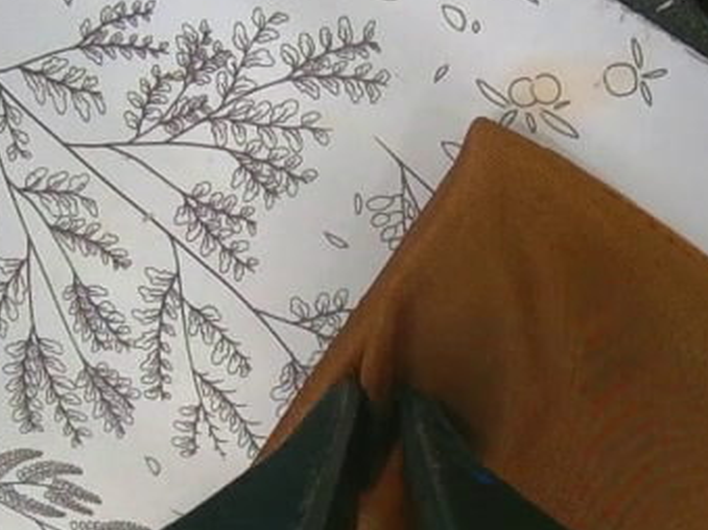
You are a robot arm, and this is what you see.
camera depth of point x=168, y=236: 16.0 cm
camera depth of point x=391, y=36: 14.8 cm
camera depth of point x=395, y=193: 15.1 cm
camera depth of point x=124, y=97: 15.8 cm
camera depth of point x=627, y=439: 14.1 cm
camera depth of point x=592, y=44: 14.1 cm
